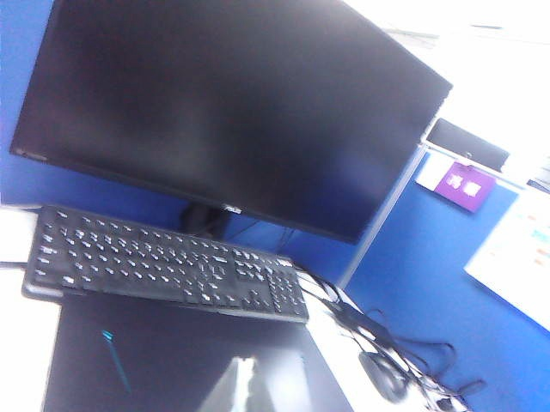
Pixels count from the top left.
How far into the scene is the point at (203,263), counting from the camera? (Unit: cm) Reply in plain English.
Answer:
From where the picture was taken, the point at (203,263) is about 62.5cm away.
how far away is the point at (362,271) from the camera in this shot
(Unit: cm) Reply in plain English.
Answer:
Along the camera's viewing axis, the point at (362,271) is 104.9cm out.
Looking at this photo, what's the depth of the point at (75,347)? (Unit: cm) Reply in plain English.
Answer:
The range from the camera to the point at (75,347) is 38.3cm.
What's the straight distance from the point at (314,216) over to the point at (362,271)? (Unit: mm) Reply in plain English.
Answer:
From the point at (314,216) to the point at (362,271) it is 399mm.
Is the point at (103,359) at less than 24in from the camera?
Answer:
yes
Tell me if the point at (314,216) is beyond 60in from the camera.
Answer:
no
